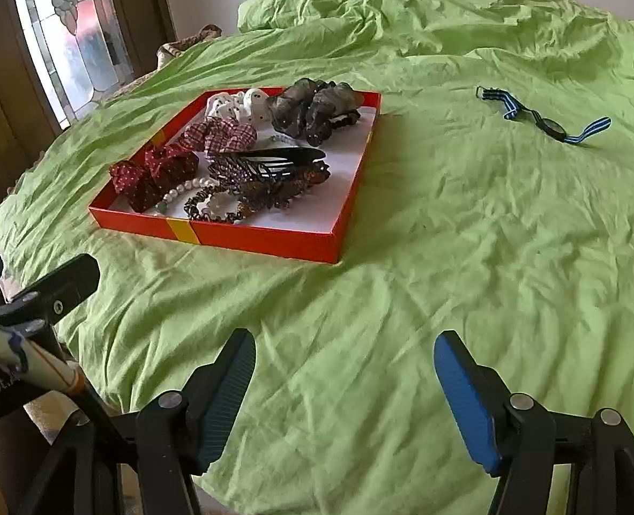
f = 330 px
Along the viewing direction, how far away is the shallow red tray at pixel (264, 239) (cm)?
23.8 cm
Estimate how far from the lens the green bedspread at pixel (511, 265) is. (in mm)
219 mm
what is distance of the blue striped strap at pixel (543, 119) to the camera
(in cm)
34.7 cm
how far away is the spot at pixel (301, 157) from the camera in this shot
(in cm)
27.2 cm
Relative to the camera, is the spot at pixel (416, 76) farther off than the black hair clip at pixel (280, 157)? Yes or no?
yes
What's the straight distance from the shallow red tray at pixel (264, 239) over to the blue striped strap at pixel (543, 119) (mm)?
406 mm
